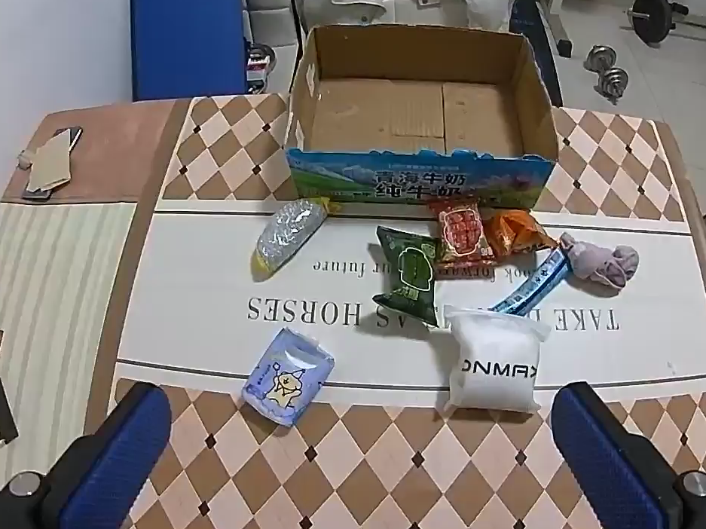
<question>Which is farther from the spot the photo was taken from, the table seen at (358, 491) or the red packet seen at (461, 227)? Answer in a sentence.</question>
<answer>Given the table seen at (358, 491) and the red packet seen at (461, 227), the farther one from the lens is the red packet.</answer>
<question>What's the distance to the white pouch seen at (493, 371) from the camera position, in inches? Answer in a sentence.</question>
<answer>From where the picture was taken, the white pouch seen at (493, 371) is about 16.4 in away.</answer>
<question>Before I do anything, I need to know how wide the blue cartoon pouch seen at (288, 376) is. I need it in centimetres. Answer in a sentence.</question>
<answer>The true width of the blue cartoon pouch seen at (288, 376) is 6.8 cm.</answer>
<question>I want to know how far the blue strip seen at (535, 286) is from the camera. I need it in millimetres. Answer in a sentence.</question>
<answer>The blue strip seen at (535, 286) lies at roughly 488 mm from the camera.</answer>
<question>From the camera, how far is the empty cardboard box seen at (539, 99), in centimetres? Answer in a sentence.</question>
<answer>In camera coordinates, the empty cardboard box seen at (539, 99) has a depth of 53.2 cm.</answer>
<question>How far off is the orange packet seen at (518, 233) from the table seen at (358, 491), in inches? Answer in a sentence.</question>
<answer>Between the table seen at (358, 491) and the orange packet seen at (518, 233), the distance is 12.7 in.</answer>
